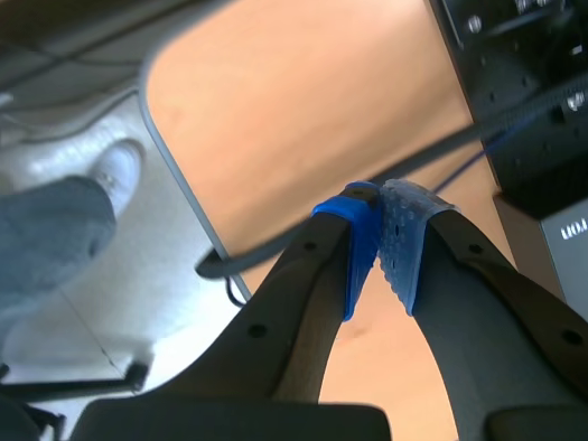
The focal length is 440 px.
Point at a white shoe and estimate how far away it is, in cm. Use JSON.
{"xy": [115, 170], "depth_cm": 101.3}
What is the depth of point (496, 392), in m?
0.077
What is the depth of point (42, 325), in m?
1.126
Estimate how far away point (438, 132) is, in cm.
37.8
